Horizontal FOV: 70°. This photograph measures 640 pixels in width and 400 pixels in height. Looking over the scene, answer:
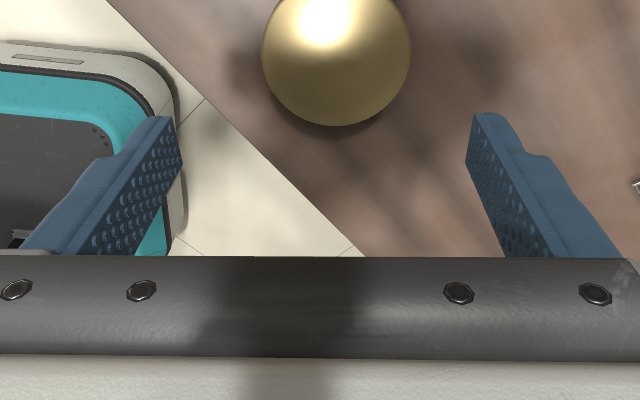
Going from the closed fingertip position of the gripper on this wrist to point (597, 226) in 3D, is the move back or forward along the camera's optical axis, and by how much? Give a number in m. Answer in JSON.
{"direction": "back", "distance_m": 0.059}

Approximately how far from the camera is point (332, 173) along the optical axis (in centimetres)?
28.4

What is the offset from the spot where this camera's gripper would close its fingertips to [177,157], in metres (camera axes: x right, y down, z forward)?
(-0.051, 0.006, 0.001)

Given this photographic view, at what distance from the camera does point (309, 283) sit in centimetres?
7.4

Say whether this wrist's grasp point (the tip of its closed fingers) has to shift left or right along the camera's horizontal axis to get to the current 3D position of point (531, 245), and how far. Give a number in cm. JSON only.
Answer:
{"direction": "right", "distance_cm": 4.9}

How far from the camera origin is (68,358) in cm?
6.4

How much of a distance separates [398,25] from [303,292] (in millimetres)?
162

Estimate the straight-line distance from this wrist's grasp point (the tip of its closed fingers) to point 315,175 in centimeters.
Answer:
12.3

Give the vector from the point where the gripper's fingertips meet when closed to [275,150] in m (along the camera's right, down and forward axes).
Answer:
(-0.027, -0.008, 0.113)

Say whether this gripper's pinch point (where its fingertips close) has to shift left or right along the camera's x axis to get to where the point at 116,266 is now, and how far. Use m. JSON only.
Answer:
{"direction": "left", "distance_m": 0.035}

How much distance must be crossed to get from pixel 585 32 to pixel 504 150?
0.476 feet

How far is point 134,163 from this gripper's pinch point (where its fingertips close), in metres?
0.063

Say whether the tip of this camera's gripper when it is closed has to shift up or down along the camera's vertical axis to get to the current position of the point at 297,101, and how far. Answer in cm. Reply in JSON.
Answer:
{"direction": "up", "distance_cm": 2.7}

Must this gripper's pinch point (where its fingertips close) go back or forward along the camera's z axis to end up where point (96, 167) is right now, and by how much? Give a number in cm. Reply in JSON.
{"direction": "back", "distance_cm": 3.3}

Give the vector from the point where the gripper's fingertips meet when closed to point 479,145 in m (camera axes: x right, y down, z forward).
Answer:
(0.050, 0.004, -0.017)

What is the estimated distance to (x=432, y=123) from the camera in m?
0.262

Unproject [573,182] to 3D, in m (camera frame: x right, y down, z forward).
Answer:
(0.157, -0.011, 0.283)

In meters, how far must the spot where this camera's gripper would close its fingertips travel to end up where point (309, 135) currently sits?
0.108

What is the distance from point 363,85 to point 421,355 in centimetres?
17.1

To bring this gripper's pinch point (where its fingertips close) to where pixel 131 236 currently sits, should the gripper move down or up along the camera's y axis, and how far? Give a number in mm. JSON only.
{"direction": "down", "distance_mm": 32}
